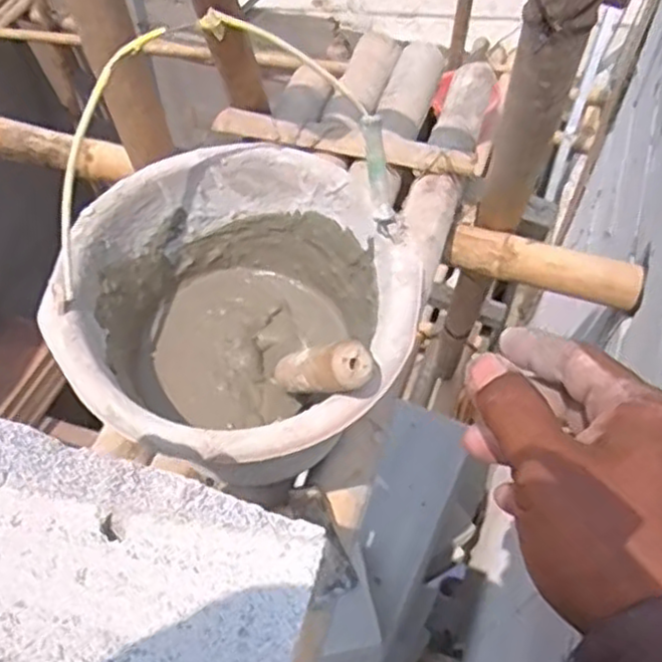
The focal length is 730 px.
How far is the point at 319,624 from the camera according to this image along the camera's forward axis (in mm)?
602

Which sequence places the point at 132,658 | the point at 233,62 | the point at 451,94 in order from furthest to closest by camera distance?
the point at 451,94 → the point at 233,62 → the point at 132,658

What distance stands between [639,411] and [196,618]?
0.17m

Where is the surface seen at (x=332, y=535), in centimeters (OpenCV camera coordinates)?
(0.1, 17.3, 61.5)

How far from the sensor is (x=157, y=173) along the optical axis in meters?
0.62

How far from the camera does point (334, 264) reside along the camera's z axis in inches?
25.66

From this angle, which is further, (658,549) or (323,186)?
(323,186)

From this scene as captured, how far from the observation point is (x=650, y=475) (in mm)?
234

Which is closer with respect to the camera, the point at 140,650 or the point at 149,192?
the point at 140,650

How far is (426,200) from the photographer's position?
0.85 m

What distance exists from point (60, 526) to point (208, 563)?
0.04 meters

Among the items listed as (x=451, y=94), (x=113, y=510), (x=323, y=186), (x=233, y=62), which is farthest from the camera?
(x=451, y=94)

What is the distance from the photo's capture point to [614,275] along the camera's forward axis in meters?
0.89

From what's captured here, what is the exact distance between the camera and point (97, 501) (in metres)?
0.19

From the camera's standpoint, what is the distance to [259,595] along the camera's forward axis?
0.614 feet

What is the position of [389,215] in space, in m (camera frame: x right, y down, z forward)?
(0.044, -0.088, 0.556)

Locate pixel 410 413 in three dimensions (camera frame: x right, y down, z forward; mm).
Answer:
(167, 174, 1544)

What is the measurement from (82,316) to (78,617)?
1.283 ft

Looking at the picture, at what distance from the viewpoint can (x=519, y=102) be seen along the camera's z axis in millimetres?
650

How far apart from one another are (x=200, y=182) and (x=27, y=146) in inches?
20.69

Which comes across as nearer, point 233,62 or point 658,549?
point 658,549

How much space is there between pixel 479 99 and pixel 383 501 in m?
0.83

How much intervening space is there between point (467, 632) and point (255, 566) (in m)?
1.71
